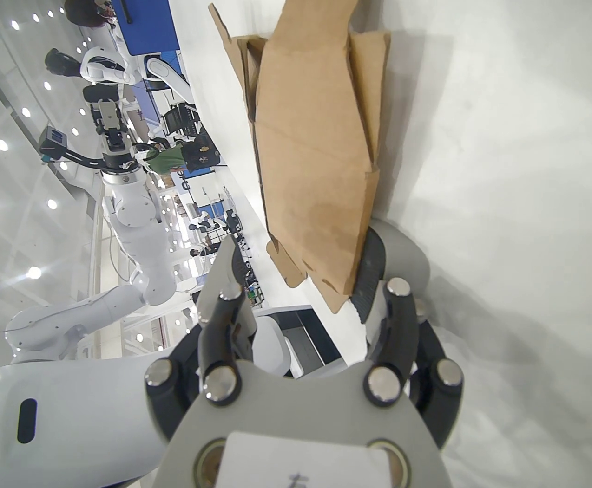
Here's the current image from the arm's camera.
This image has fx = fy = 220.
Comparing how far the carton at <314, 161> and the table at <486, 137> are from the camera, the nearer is the table.
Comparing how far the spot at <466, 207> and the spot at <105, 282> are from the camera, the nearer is the spot at <466, 207>.
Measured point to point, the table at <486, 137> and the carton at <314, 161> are 2.3 in apart.
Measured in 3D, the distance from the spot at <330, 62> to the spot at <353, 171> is 1.4 in.
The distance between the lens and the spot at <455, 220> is 2.8 in.
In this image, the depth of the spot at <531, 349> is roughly 2.4 in.
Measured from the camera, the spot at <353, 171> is 3.1 in away.
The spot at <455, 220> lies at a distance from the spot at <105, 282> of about 259.6 in.
